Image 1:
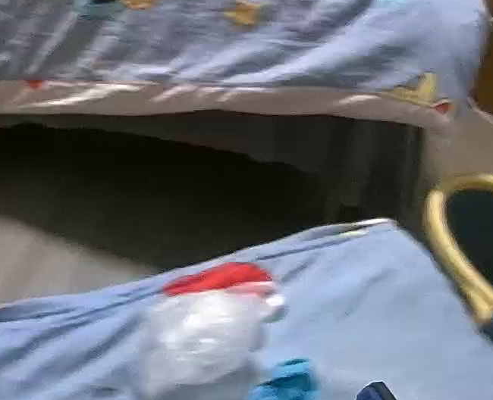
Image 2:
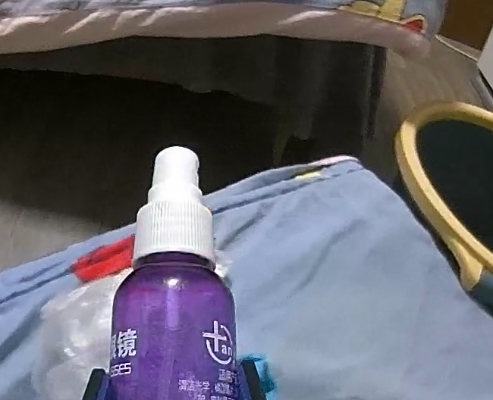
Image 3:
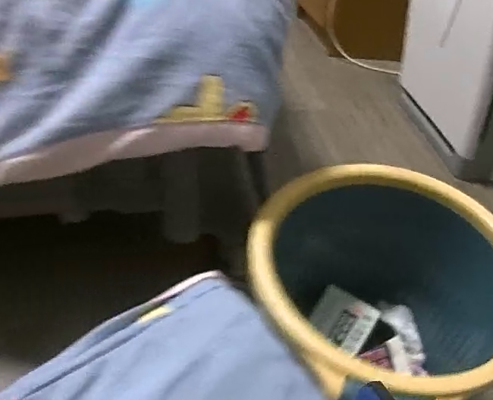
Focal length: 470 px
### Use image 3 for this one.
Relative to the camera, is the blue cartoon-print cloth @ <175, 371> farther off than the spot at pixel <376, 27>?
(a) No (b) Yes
a

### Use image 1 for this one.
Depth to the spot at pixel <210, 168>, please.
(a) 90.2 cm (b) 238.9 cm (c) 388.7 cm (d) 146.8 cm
a

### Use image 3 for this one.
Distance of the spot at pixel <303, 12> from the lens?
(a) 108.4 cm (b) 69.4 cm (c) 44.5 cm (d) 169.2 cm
d

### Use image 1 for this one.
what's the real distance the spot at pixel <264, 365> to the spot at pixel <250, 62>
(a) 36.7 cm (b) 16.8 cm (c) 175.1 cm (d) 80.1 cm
a

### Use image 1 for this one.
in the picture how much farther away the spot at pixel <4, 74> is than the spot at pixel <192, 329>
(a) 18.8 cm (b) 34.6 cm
b

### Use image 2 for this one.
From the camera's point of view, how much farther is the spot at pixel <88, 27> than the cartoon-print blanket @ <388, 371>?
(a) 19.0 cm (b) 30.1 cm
a

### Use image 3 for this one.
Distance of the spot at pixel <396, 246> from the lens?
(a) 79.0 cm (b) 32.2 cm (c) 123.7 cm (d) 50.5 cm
d

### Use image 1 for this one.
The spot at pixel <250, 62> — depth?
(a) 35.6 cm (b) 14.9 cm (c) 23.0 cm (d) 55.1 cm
d

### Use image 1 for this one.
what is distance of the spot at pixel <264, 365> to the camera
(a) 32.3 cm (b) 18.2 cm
a

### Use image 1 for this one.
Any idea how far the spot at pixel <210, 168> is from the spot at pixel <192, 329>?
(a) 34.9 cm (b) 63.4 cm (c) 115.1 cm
b

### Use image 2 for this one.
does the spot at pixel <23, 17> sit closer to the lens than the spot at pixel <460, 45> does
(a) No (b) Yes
b

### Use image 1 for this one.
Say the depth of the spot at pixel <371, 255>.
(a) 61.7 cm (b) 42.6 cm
b

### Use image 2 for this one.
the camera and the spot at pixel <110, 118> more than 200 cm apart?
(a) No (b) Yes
a

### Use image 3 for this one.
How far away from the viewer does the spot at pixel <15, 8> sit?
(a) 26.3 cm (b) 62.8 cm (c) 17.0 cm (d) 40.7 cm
d

